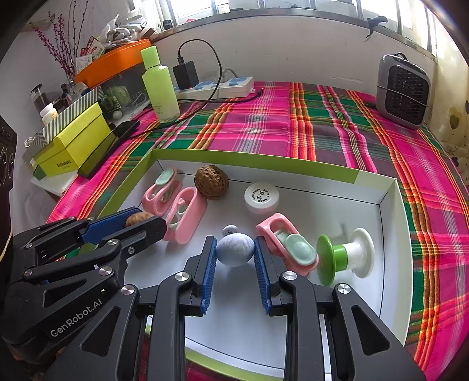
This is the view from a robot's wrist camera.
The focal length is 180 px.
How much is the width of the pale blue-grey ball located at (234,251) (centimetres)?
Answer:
2.3 centimetres
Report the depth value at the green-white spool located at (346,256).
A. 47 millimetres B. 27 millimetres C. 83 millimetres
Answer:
C.
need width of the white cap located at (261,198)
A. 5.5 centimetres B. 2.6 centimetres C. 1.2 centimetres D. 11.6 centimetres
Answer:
B.
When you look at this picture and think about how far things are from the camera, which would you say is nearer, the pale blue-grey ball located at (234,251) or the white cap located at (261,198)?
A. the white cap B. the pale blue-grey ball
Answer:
B.
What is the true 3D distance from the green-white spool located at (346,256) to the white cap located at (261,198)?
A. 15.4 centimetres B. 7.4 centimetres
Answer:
B.
